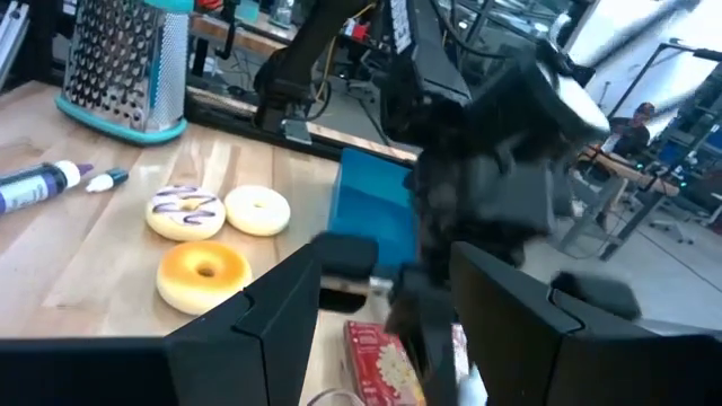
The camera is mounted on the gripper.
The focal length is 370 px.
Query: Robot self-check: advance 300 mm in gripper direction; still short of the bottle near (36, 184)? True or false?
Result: False
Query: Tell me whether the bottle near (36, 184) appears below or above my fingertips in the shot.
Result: Above
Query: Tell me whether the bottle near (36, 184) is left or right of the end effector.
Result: Left
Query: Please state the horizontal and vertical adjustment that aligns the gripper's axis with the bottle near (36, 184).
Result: Left by 317 mm, down by 52 mm
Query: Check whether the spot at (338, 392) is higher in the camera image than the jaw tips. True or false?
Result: False
